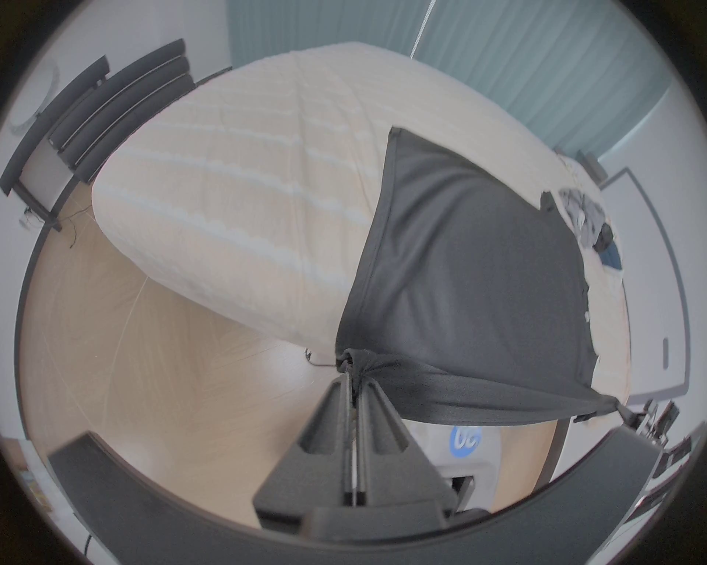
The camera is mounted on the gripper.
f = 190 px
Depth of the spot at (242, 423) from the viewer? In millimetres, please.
It's 440 mm away.

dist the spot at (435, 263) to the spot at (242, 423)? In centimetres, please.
Around 65.4 cm, point to point.

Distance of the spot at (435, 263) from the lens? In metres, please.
Somewhere near 0.202 m.

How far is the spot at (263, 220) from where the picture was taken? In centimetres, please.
Approximately 18.0 cm.

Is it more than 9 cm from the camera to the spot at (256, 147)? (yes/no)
yes

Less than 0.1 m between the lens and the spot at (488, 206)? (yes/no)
no

